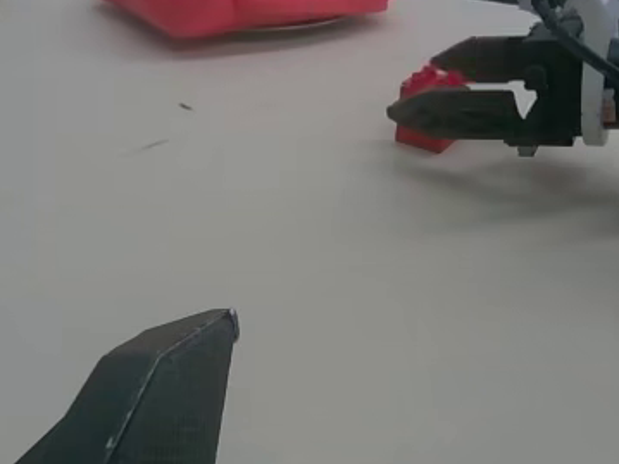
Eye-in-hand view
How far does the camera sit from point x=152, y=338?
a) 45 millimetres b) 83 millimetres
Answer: b)
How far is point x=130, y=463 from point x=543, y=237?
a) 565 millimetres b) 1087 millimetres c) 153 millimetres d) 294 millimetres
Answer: d)
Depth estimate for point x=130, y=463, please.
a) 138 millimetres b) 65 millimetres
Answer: b)
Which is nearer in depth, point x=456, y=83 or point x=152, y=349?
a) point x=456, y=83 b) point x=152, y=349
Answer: b)
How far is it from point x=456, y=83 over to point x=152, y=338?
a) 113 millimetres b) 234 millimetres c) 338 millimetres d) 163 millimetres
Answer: c)
